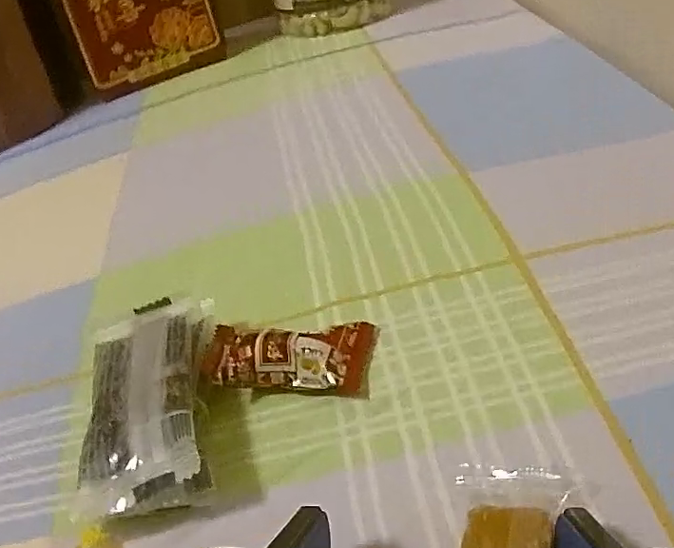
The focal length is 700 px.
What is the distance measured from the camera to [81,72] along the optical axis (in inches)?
22.45

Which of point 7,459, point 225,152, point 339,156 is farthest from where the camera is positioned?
point 225,152

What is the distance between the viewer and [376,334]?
0.240m

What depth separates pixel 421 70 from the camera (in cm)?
42.7

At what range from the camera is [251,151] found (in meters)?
0.390

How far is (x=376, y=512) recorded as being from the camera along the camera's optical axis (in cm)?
18.3

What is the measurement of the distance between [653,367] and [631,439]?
29mm

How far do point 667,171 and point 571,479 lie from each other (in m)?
0.165

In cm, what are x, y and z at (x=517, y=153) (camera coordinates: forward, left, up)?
(32.0, -8.2, 5.7)

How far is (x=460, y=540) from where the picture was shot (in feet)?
0.555

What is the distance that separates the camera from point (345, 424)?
21.2cm

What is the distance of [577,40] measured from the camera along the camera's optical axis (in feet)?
1.419

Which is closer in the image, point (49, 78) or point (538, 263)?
point (538, 263)

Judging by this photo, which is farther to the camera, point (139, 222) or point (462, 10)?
point (462, 10)

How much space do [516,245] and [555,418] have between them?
3.45 inches

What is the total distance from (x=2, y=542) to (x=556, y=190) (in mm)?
251

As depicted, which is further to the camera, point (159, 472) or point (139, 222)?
point (139, 222)

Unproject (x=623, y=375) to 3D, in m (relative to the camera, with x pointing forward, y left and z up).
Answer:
(0.199, -0.085, -0.029)

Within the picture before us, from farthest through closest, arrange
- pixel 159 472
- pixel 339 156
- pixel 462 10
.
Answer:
pixel 462 10 > pixel 339 156 > pixel 159 472

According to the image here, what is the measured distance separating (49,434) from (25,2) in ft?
1.316

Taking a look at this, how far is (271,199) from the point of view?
340 millimetres

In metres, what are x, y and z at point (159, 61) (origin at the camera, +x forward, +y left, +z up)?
(0.531, 0.142, 0.167)

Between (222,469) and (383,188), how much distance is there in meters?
0.157
